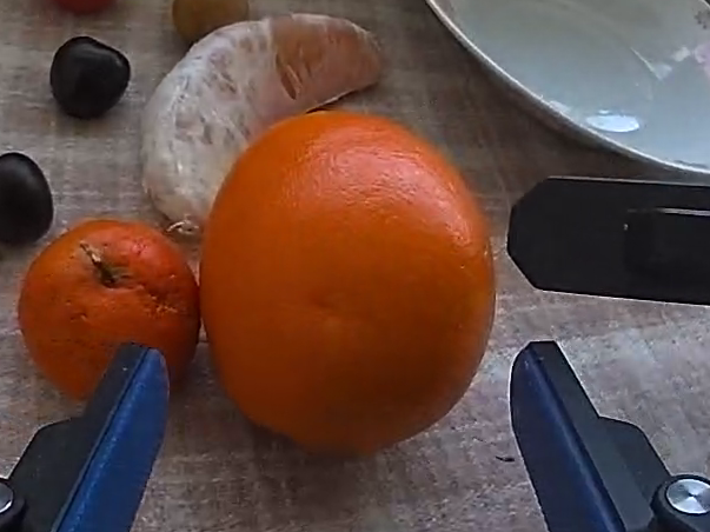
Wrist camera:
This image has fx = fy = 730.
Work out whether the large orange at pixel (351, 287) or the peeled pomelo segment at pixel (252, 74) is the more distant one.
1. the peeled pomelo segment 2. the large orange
1
